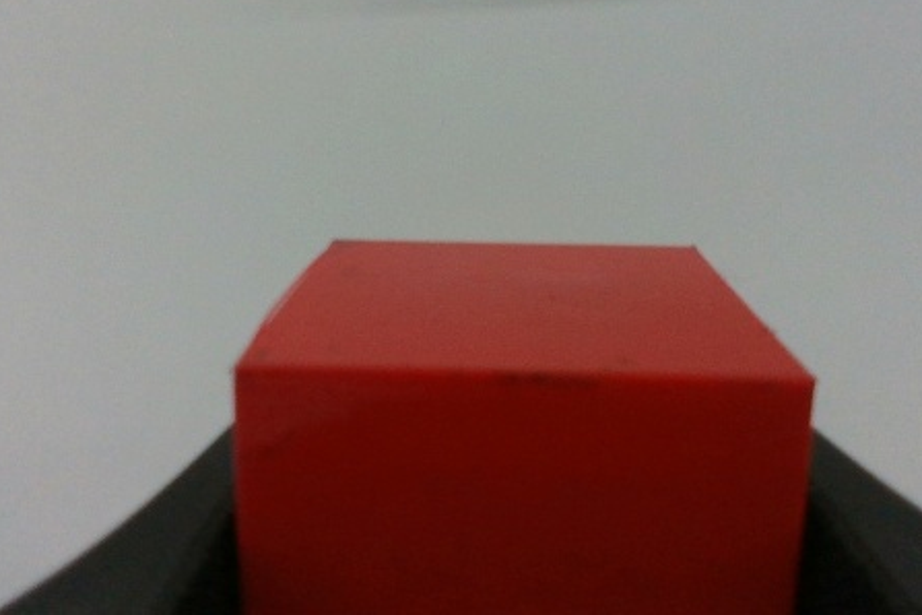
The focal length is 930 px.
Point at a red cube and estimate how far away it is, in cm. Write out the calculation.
Pixel: (524, 407)
Endpoints: (236, 428), (809, 428)
Apparent span = 809 - 236 = 573 px
Physical span ≈ 5.6 cm
Depth = focal length × physical span / apparent span = 930 × 5.6 / 573 = 9.1 cm
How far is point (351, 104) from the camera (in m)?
0.21
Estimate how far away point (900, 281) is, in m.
0.22
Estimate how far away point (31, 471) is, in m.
0.22
